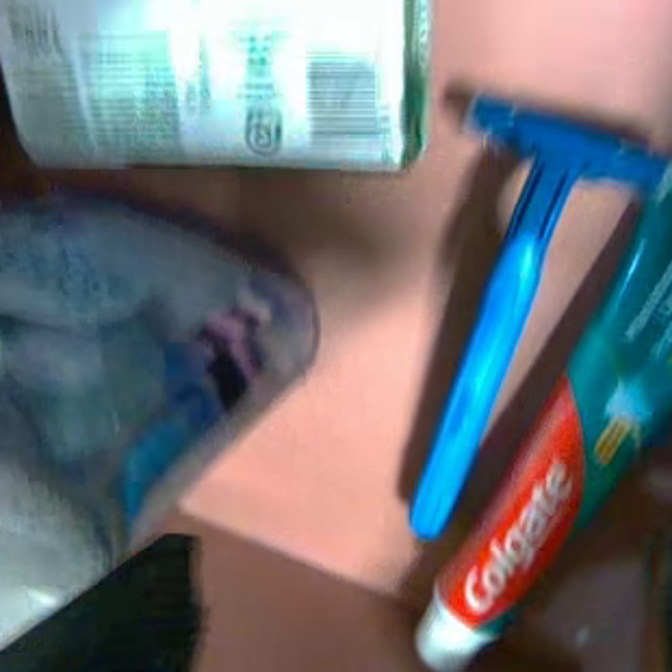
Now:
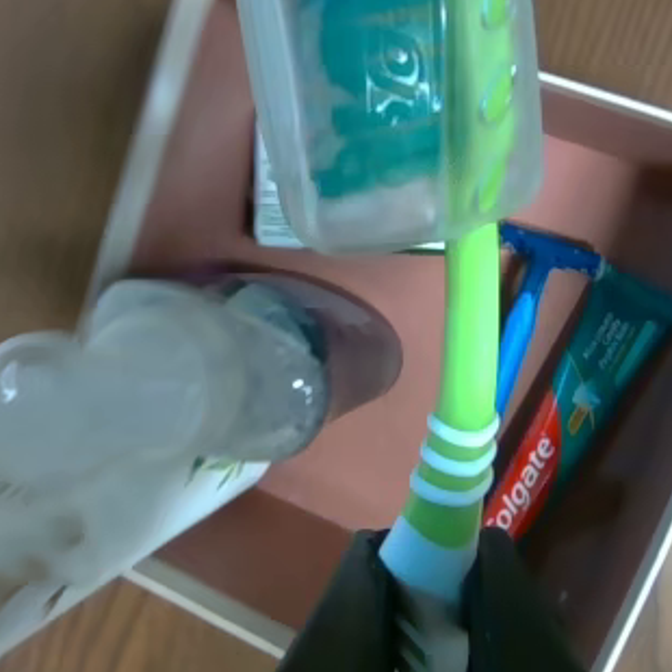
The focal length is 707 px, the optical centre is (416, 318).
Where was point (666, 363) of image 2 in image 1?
out of view
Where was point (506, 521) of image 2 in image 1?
[496, 585]
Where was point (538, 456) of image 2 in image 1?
[547, 494]
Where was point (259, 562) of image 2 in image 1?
hidden
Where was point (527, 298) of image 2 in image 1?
[527, 243]
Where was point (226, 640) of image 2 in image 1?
hidden
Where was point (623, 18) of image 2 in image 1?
out of view
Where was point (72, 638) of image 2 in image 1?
out of view
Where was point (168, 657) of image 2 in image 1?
hidden
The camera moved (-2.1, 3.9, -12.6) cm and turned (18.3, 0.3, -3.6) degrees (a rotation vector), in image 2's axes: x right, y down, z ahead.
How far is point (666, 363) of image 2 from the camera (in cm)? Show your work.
Match in image 1: out of view, so can't triangulate
Depth by eye ≈ 27.0 cm
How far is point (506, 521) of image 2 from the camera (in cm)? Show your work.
Match in image 1: (496, 585)
Lens distortion: small
With the camera's turn undone = (496, 585) rotated by (-18.3, -0.3, 3.6) degrees = (480, 896)
Shift in y = 896 - 521 = 375 px
Pixels from centre = 896 - 318 = 578 px
Depth = (focal length * move down - pixels from centre * move ahead) / shift = (707 * 3.9 - 578 * (-12.6)) / 375 = (2757.3 - (-7282.8)) / 375 = 10040.1 / 375 = 26.8 cm
